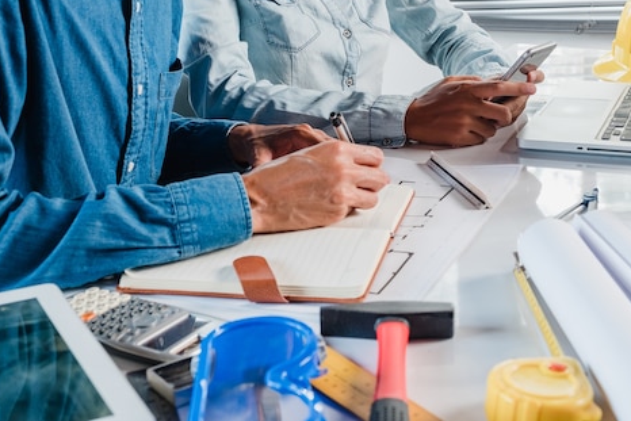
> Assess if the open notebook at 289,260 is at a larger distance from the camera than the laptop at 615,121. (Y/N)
N
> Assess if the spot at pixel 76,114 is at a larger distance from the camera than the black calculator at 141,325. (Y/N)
Y
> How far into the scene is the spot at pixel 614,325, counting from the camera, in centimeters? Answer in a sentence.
The depth of the spot at pixel 614,325 is 124.7 centimeters.
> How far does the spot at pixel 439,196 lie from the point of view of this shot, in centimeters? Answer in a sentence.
The estimated depth of the spot at pixel 439,196 from the camera is 167.9 centimeters.
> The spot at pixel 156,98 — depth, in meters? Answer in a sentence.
The distance between the lens and the spot at pixel 156,98 is 1.732 meters.
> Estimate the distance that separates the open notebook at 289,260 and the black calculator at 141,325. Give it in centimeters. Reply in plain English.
Straight-line distance, the open notebook at 289,260 to the black calculator at 141,325: 18.3 centimeters.
